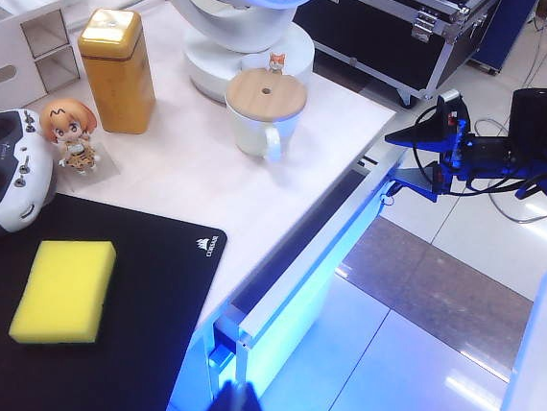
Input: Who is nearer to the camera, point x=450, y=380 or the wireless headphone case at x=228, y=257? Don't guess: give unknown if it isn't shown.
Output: unknown
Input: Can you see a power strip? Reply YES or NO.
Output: NO
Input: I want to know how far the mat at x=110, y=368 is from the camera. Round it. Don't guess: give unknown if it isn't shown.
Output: 0.40 m
